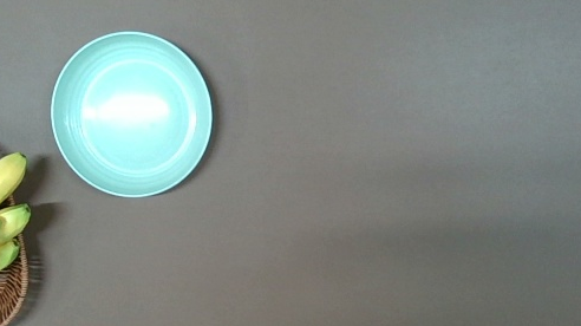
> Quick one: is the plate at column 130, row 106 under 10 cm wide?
no
